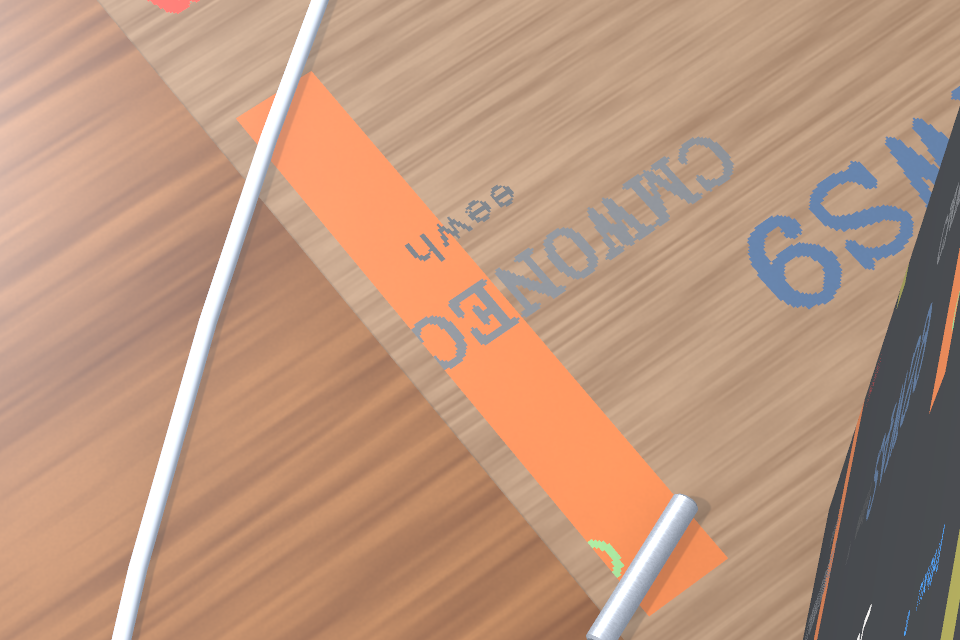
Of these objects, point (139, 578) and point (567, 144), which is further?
point (567, 144)

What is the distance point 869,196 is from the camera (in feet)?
1.638

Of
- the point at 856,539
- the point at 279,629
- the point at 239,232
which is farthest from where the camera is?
the point at 239,232

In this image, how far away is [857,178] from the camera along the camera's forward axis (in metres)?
0.501

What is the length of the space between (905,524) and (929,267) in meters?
0.066

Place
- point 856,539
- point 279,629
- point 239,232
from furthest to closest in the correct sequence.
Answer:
point 239,232
point 279,629
point 856,539

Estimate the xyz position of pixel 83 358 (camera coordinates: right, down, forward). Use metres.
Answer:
(-0.079, 0.008, 0.483)

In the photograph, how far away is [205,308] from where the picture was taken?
0.484m

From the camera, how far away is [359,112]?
1.670 ft

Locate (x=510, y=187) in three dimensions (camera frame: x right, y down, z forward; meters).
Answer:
(0.006, -0.027, 0.501)

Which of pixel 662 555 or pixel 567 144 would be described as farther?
pixel 567 144

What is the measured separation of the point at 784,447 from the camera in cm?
47.4

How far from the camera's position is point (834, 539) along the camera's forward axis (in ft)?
1.374

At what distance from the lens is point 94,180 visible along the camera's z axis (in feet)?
1.644

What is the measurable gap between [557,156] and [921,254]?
164 millimetres

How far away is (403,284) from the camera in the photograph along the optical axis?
1.610 ft

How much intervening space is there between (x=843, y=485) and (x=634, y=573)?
4.8 centimetres

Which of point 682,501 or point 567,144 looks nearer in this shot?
point 682,501

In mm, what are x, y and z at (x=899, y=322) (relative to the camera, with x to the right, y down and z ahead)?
(63, 0, 366)

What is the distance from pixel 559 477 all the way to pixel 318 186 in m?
0.081

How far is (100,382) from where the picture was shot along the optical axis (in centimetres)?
48.0

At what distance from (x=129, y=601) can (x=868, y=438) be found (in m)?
0.151

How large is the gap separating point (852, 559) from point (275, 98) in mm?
199
